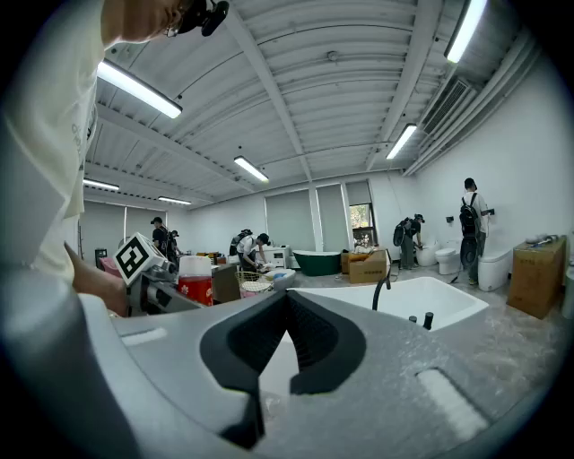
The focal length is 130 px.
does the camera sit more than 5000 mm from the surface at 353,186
No.

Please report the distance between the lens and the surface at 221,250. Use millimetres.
4875 mm.

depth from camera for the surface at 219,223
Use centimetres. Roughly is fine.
492 cm.

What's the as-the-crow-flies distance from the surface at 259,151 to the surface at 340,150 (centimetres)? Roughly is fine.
177 cm.

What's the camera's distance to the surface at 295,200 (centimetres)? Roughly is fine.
426 cm.

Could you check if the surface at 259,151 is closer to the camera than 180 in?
Yes.

